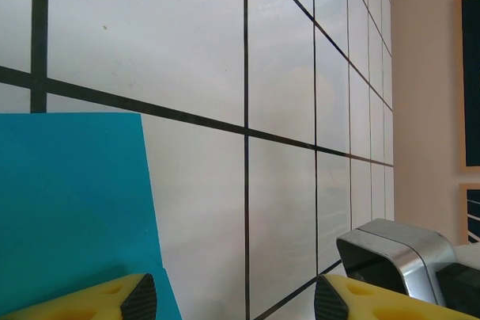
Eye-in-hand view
the tile located at (281, 169) horizontal side vs hand: Right
forward reach from the fingertips to the tile located at (281, 169): 10.7 centimeters
